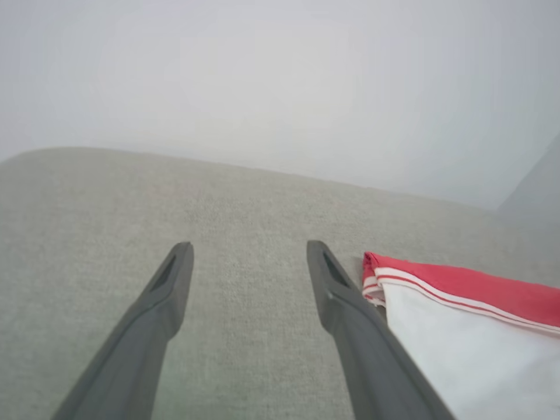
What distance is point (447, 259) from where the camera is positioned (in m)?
0.315

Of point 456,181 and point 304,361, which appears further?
point 456,181

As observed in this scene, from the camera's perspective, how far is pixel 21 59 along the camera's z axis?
17.10 inches

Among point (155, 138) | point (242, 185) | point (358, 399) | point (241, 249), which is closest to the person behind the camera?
point (358, 399)

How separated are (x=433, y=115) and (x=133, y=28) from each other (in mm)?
567

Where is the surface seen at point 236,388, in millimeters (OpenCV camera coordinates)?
(-26, 109, 167)

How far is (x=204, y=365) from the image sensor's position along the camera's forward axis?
0.173 metres

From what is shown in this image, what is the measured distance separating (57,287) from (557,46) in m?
0.839

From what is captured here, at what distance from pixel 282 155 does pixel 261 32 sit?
22.1 cm

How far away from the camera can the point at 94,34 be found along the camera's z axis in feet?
1.425

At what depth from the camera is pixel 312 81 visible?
1.736 ft

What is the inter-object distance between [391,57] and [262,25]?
232mm

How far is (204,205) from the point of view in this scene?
0.300 m

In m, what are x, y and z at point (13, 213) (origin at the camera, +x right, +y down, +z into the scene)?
(-0.249, 0.003, 0.242)

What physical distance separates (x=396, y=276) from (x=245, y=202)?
169 mm

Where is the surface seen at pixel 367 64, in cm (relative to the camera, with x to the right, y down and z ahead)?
(15.4, -25.6, 52.4)

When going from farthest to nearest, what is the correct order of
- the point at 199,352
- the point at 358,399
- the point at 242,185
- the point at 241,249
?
1. the point at 242,185
2. the point at 241,249
3. the point at 199,352
4. the point at 358,399

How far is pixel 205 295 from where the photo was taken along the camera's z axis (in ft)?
0.695

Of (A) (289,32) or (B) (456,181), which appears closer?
(A) (289,32)

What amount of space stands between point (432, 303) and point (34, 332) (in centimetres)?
29.0

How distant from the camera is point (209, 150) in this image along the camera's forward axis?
0.574 meters

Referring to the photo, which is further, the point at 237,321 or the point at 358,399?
the point at 237,321

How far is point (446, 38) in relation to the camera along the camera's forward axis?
51.5 centimetres
